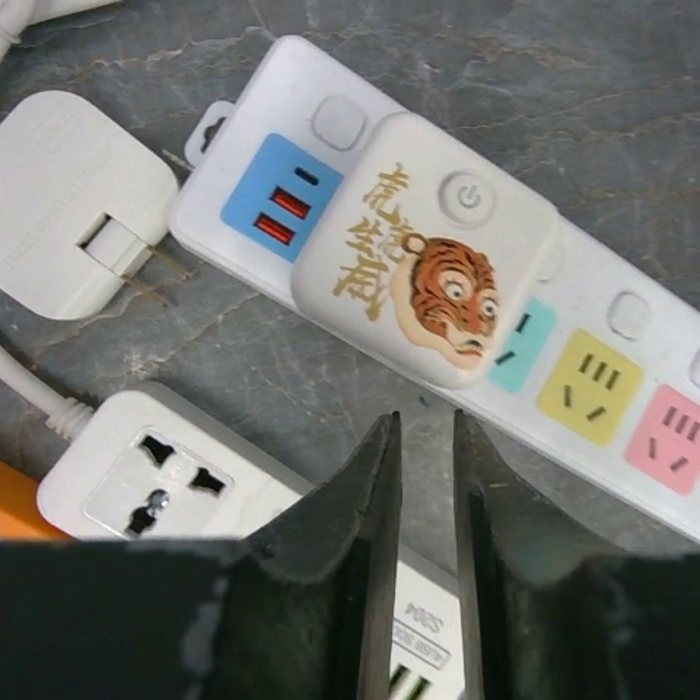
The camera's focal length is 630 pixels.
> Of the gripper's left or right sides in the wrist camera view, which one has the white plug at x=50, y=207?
left
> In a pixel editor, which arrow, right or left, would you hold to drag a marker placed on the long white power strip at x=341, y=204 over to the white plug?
left
